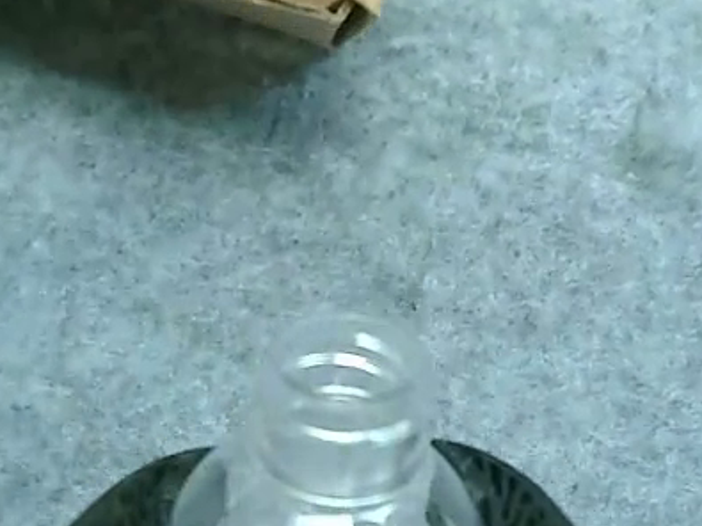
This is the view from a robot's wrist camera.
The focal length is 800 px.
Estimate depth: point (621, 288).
0.189 m.

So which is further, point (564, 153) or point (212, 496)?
I'd go with point (564, 153).

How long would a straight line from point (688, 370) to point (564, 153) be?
Around 0.061 m, point to point.

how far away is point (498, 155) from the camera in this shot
Depth: 0.184 m.

